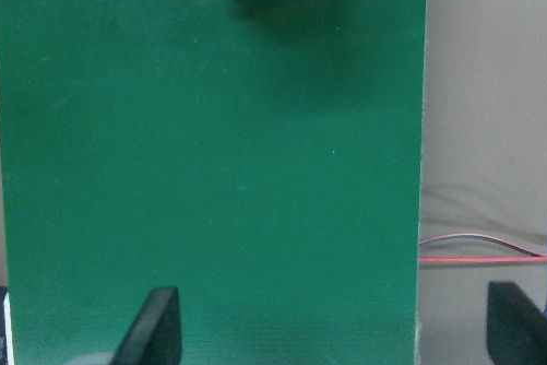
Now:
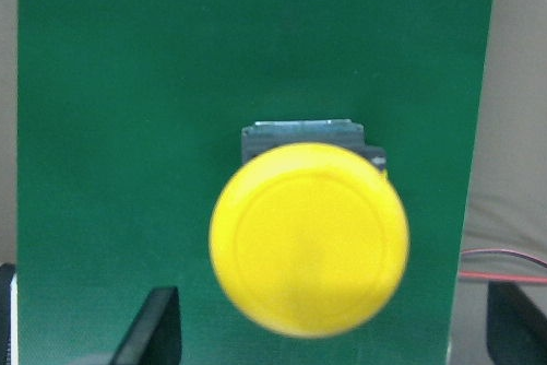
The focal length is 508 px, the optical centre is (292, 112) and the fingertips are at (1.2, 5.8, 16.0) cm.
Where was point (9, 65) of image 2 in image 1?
out of view
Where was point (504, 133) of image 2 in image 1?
[460, 125]
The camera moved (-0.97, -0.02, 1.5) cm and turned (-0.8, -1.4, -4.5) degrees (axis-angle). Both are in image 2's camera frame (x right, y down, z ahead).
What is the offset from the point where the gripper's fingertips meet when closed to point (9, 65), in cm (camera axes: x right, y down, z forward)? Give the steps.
In image 1: out of view, so can't triangulate
Depth ≈ 23.3 cm
Right of the camera = (x - centre x) * depth / focal length = (9 - 292) * 23.3 / 508 = -13.0 cm
Down from the camera = (y - centre y) * depth / focal length = (65 - 112) * 23.3 / 508 = -2.2 cm
Offset = (right, down, depth) - fingertips = (-13.0, -2.2, 23.3) - (1.2, 5.8, 16.0) = (-14.2, -8.0, 7.3) cm
Would the fingertips close on that exact spot? no
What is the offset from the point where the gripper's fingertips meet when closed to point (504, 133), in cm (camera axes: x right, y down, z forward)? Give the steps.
In image 1: (460, 125)
Lens distortion: small
Corrected for the turn = (460, 125) rotated by (0.8, 1.4, 4.5) degrees = (473, 132)
Shift in x = 473 - 504 = -31 px
Pixels from centre = 473 - 292 = 181 px
Depth = (focal length * move right - pixels from centre * move ahead) / shift = (508 * (-0.97) - 181 * 1.5) / (-31) = (-492.76 - 271.5) / (-31) = -764.26 / (-31) = 24.7 cm
Right of the camera = (x - centre x) * depth / focal length = (504 - 292) * 24.7 / 508 = 10.3 cm
Down from the camera = (y - centre y) * depth / focal length = (133 - 112) * 24.7 / 508 = 1.0 cm
Offset = (right, down, depth) - fingertips = (10.3, 1.0, 24.7) - (1.2, 5.8, 16.0) = (9.1, -4.8, 8.7) cm
Would the fingertips close on that exact spot? no
